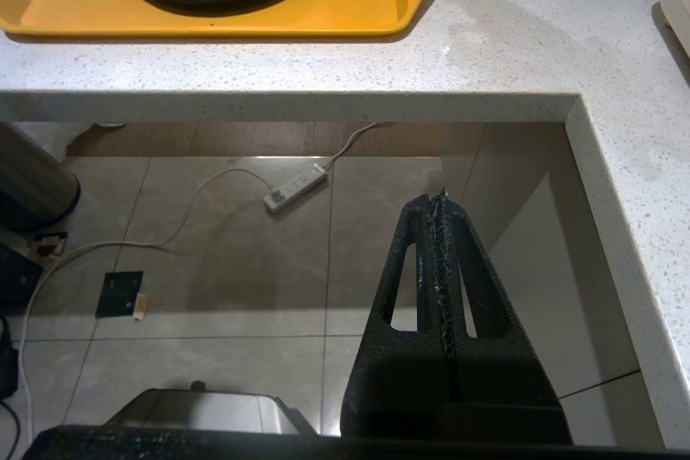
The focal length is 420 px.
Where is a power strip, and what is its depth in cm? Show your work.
Position in the image: (312, 176)
Edge pixels: (267, 206), (323, 168)
Apparent span = √((323 − 267)² + (206 − 168)²) = 68 px
True span ≈ 21.0 cm
Distance = focal length × true span ÷ apparent span = 420 × 21.0 ÷ 68 = 129.7 cm
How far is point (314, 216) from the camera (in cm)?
126.8
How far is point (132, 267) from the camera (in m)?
1.159
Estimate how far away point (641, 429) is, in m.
0.323
